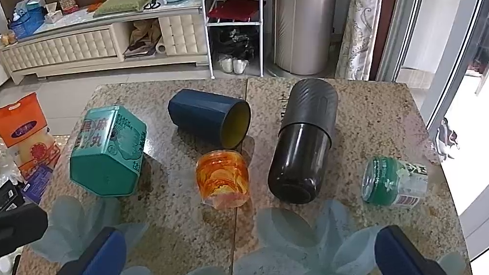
(1) quick check: the navy cup or the green hexagonal tin closer to cam? Reply in plain English.
Solution: The green hexagonal tin is nearer the lens.
(2) Tell me the distance between the orange jar located at column 223, row 177 and the black flask located at column 302, row 143. (in cm) Reply in plain English.
Solution: ~10.7 cm
(3) How long would the navy cup be if I held it up to a ruler? (in cm) Reply in plain English.
Solution: That's around 12.9 cm.
(4) Measure the width of the orange jar located at column 223, row 177 from the image. (in cm) Reply in plain English.
Solution: The orange jar located at column 223, row 177: about 6.5 cm.
(5) Tell me the width of the black flask in the real world. (in cm) Reply in plain English.
Solution: It's about 7.3 cm across.
(6) I'm about to grab the navy cup. How wide is it? (in cm) Reply in plain English.
Solution: Looks like 7.4 cm.
(7) Find the real distance, not the image one, between the navy cup located at column 209, row 115 and the small green jar located at column 393, row 180. (in cm) Reply in plain English.
Solution: Looks like 26.1 cm.
